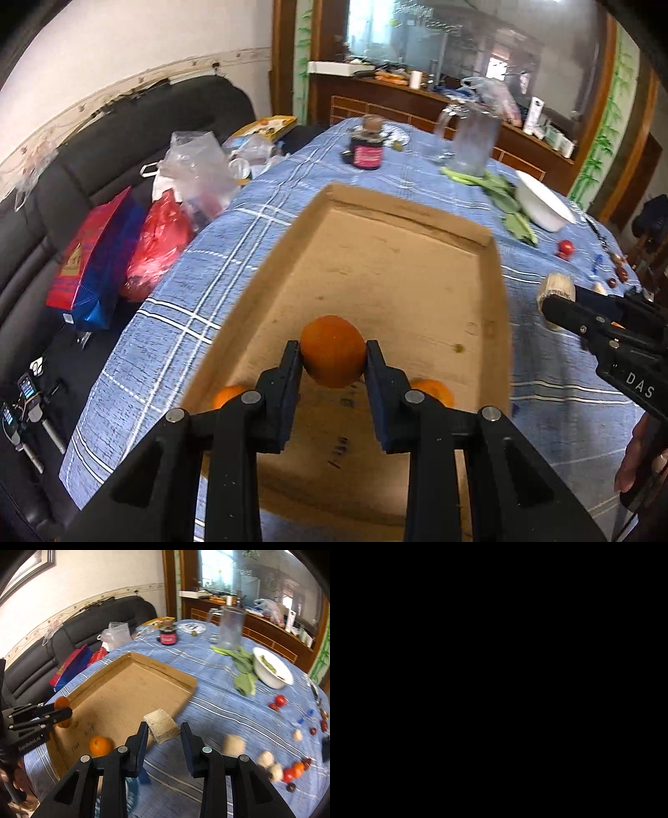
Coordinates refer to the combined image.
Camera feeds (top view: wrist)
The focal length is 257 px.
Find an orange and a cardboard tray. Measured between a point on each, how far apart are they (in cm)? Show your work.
Orange: at (333, 357), depth ≈ 10.4 cm
Cardboard tray: at (401, 267), depth ≈ 25.3 cm
Difference across the image ≈ 8.3 cm
Depth difference = 25.3 − 10.4 = 14.9 cm
Distance = √(difference across the image² + depth difference²) = √(8.3² + 14.9²) = 17.1 cm
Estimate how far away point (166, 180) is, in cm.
58.1
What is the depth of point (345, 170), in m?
0.372
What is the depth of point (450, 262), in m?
0.264
